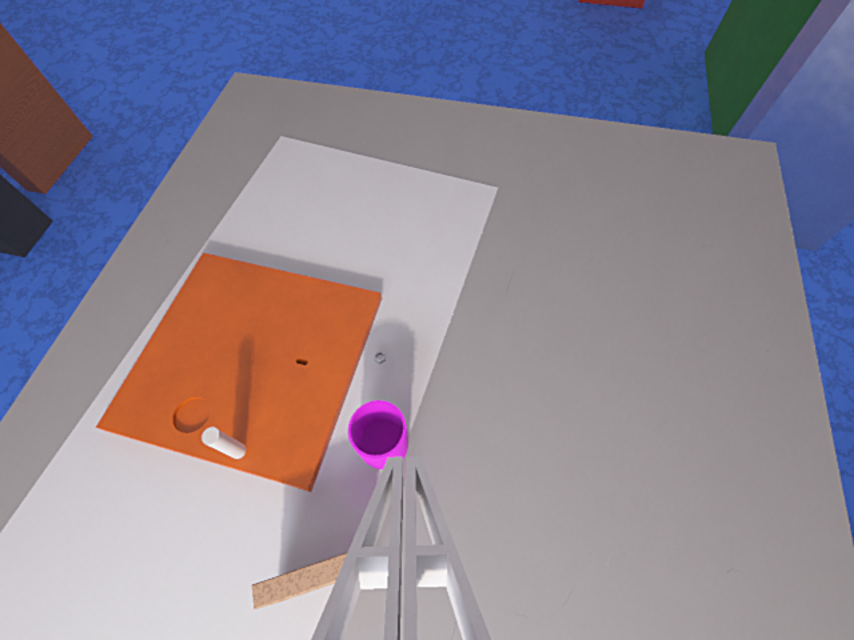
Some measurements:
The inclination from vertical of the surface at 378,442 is 90 degrees.
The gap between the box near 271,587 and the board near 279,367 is 5.2 cm.
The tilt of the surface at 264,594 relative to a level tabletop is 0 degrees.
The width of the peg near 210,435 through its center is 1.2 cm.
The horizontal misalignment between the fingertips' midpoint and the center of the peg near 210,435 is 15.6 cm.
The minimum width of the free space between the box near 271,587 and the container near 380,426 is 5.7 cm.
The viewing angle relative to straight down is 28 degrees.
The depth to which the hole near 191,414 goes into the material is 0.5 cm.
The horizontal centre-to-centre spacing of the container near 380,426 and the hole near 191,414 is 16.0 cm.
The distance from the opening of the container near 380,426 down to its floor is 4.6 cm.
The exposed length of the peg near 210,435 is 5.0 cm.
